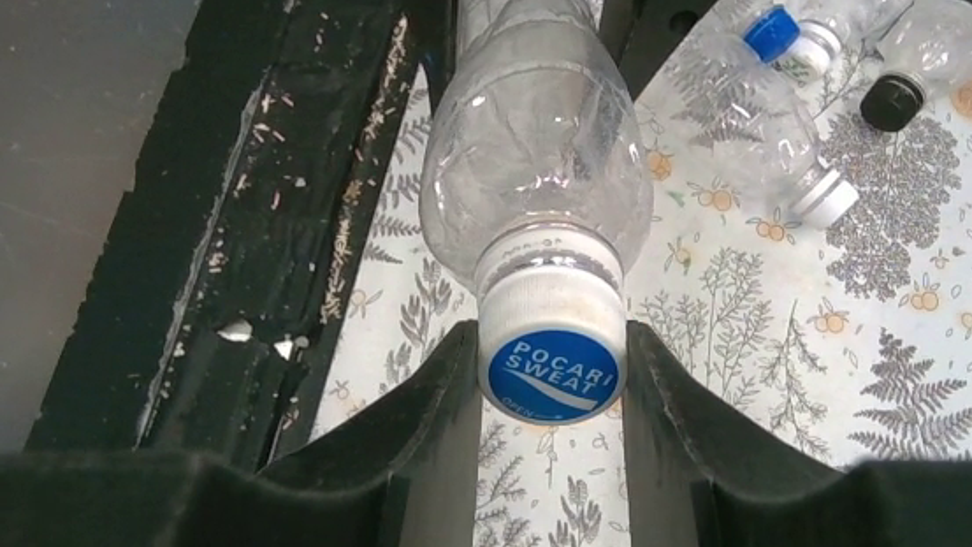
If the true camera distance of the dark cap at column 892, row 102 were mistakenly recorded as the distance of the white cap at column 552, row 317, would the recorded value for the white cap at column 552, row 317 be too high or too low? Too high
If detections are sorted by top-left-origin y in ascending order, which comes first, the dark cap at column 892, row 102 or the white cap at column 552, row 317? The dark cap
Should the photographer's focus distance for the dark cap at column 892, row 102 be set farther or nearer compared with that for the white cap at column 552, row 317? Farther
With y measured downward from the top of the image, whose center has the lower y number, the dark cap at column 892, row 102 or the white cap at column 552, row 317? The dark cap
